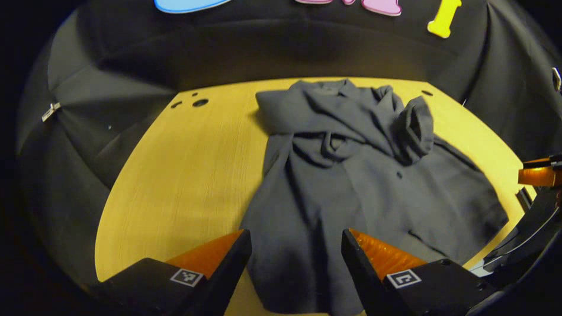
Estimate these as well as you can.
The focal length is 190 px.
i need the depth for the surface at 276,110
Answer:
35.0 centimeters or so.
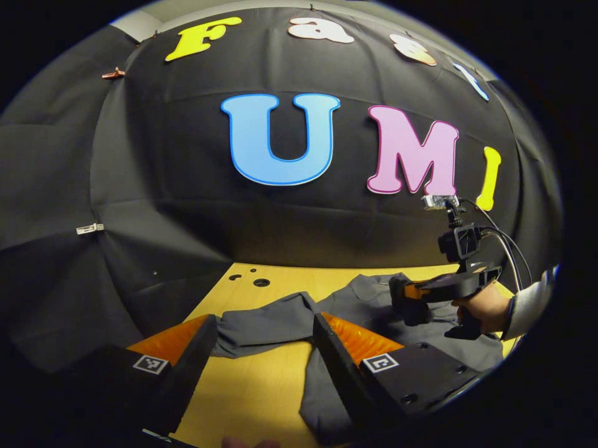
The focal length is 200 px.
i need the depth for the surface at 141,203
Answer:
51.8 centimeters or so.
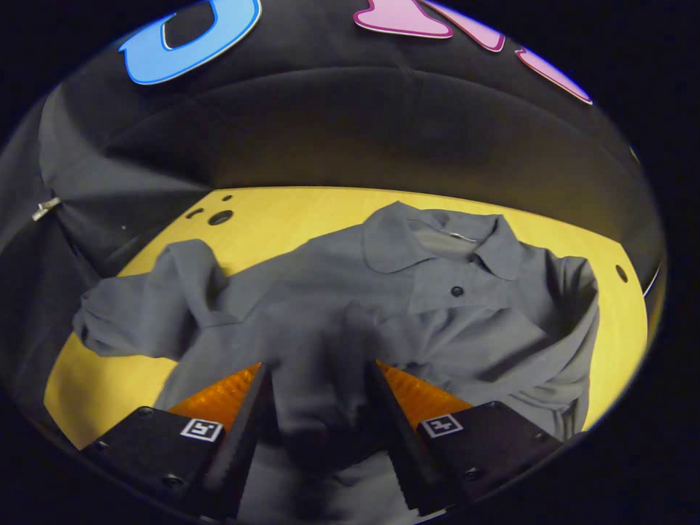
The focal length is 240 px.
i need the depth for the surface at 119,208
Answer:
31.0 centimeters or so.
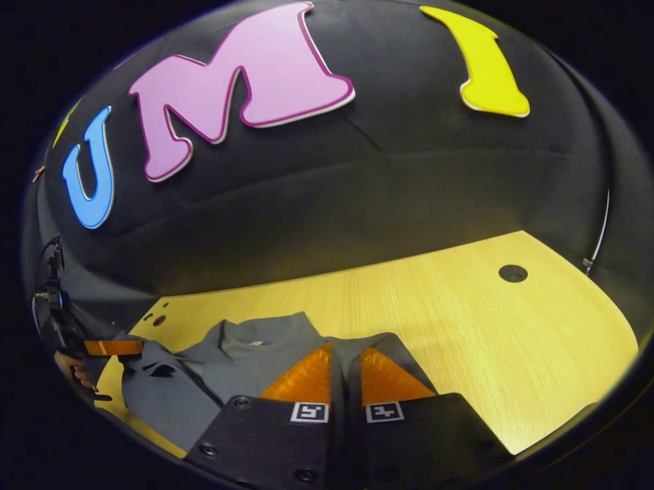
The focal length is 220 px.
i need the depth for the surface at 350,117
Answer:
24.8 centimeters or so.
